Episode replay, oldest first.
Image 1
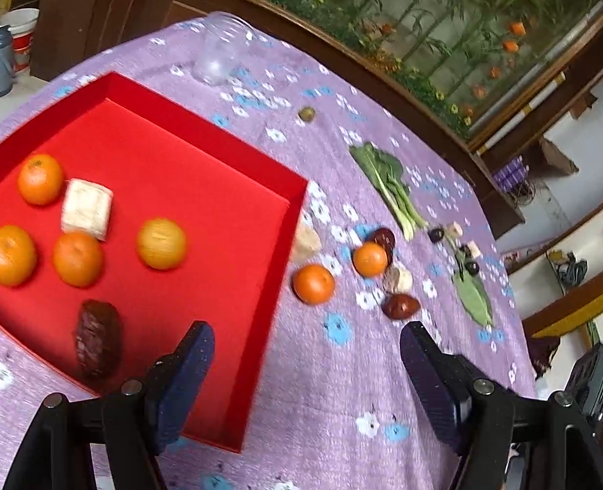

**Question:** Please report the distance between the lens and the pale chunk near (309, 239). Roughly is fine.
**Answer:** 10 inches

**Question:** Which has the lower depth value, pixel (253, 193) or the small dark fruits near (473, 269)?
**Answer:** pixel (253, 193)

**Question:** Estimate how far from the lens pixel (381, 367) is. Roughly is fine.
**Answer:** 10 inches

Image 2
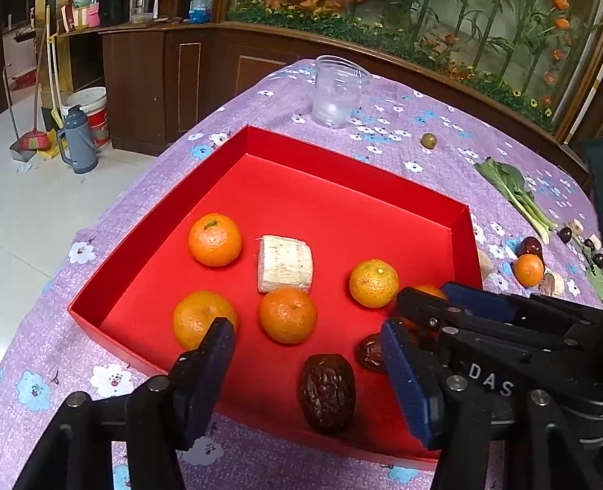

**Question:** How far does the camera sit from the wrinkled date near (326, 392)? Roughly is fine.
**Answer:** 5 inches

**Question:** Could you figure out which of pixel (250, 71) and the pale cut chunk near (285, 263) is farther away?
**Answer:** pixel (250, 71)

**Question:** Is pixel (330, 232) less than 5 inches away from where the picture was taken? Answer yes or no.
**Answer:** no

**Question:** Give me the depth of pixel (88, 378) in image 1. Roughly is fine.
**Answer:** 5 inches

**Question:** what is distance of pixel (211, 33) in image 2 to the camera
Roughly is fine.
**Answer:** 43 inches

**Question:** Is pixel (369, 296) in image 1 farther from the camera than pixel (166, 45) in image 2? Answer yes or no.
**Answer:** no

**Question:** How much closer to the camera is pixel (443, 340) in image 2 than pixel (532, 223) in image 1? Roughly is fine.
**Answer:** 53 inches

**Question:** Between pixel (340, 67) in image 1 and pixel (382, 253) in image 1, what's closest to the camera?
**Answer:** pixel (382, 253) in image 1

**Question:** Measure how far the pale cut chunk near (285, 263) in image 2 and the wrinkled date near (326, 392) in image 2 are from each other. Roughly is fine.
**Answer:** 3 inches

